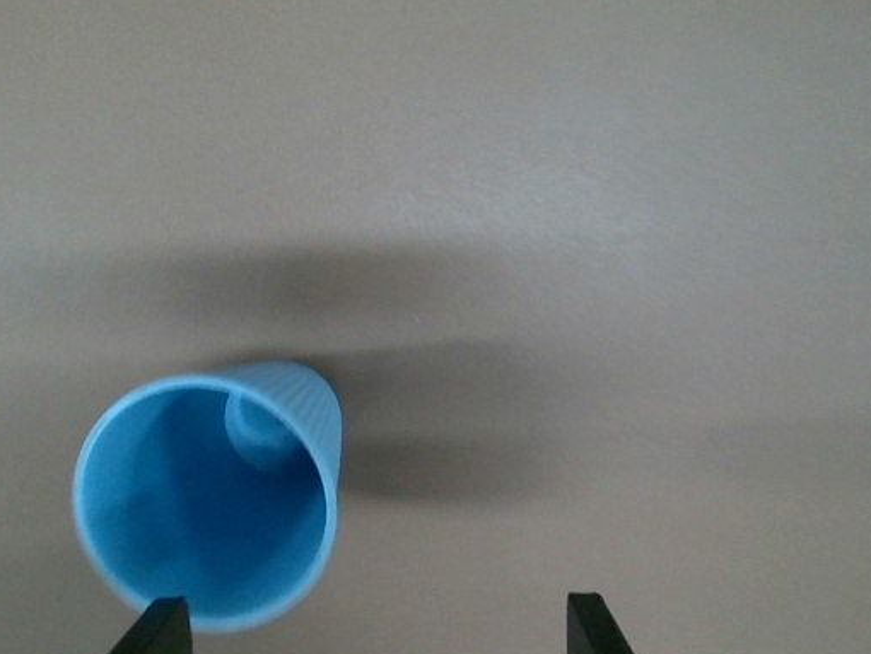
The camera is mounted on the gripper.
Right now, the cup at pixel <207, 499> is 13.6 cm from the gripper tips.
